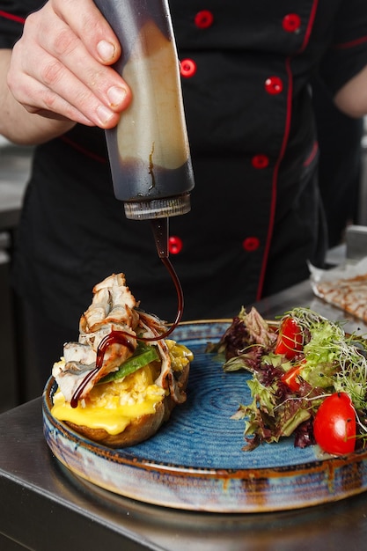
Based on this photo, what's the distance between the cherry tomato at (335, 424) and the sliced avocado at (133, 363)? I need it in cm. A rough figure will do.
15 centimetres
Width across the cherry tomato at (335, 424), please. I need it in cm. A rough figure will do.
3 centimetres
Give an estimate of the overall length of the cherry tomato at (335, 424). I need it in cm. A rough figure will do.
4 centimetres
